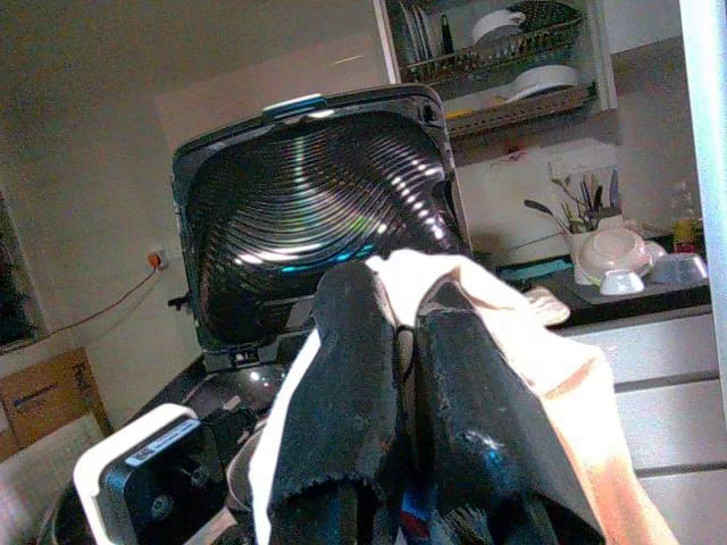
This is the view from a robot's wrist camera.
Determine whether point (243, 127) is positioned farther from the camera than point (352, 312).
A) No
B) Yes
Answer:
B) Yes
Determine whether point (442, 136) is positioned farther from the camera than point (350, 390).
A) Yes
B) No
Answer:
A) Yes
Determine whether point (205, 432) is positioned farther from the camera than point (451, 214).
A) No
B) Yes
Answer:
A) No
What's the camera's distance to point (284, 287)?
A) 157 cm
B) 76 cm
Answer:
B) 76 cm
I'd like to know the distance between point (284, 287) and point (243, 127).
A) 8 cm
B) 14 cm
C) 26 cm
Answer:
C) 26 cm
